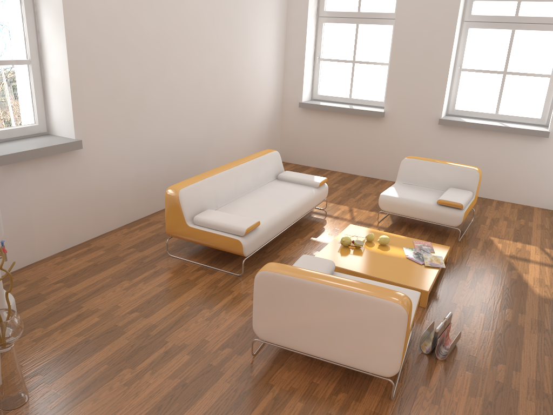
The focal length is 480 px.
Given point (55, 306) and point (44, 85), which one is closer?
point (55, 306)

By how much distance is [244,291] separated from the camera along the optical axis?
3861mm

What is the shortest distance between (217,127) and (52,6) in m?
2.57

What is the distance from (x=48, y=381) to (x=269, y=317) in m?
1.33

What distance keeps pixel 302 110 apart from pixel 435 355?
5027 millimetres

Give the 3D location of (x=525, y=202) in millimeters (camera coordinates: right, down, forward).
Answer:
(3300, -68, 6340)

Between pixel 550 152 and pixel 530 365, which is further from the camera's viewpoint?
pixel 550 152

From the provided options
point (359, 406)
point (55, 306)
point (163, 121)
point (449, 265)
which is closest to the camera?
point (359, 406)

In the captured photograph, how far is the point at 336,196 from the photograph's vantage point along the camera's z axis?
6.29 meters

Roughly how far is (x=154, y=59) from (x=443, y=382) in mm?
3989

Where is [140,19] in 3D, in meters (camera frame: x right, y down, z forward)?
(-1.33, -1.83, 4.66)

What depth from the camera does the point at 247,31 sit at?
6.35 m

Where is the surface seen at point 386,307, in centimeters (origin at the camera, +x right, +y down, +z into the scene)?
(59, 54, 256)

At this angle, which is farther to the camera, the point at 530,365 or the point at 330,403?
the point at 530,365

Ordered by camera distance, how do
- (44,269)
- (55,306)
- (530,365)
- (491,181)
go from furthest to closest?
(491,181), (44,269), (55,306), (530,365)

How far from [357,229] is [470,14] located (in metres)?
3.61

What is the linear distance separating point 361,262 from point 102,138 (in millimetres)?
2670

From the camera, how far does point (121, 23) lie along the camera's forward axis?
14.7 ft

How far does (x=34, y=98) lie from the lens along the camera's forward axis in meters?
4.21

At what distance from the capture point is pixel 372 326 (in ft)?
8.63

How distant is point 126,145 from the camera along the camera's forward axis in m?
4.83

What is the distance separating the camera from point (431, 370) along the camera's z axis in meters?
3.04

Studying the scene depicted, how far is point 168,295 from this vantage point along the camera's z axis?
3740 millimetres
